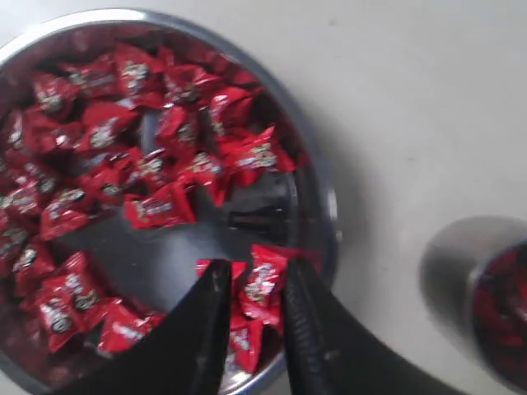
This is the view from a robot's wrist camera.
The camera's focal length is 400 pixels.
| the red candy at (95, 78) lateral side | left |
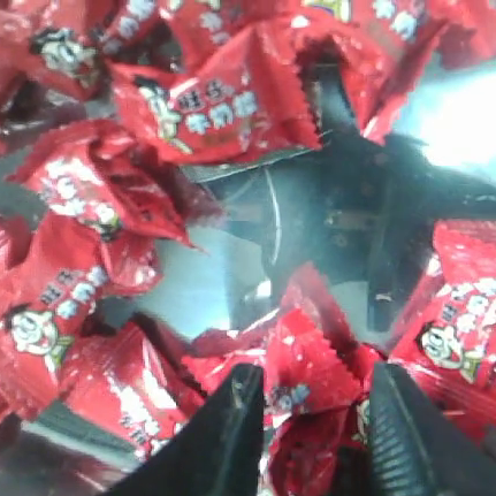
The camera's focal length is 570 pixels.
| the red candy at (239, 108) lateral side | left |
